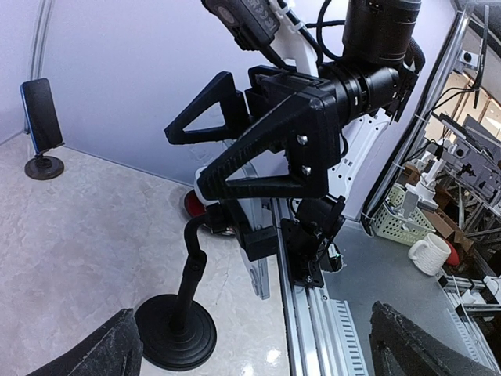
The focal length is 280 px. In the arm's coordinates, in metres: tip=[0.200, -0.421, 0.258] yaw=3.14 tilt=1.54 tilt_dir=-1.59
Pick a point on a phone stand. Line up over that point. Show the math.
Phone stand: at (176, 327)
Where the gripper would land: below the image
Offset right in the image ~ -0.024 m
Offset up in the image ~ 0.132 m
Image right, in the arm's axes = (cos(yaw), sin(yaw)) = (cos(3.14), sin(3.14)) = (-1.000, 0.002)
Image up, in the arm's axes = (-sin(yaw), cos(yaw)) = (-0.002, -1.000)
Move = offset right * image right + offset up * image up = -0.024 * (-1.000, 0.002) + 0.132 * (-0.002, -1.000) = (0.024, -0.132) m
Goal = tip + move = (0.200, -0.421) + (0.024, -0.132) = (0.224, -0.553) m
Length of the move = sqrt(0.024**2 + (-0.132)**2) = 0.134 m
Lined up before the move (within 0.02 m)? 0.134 >= 0.02, so no
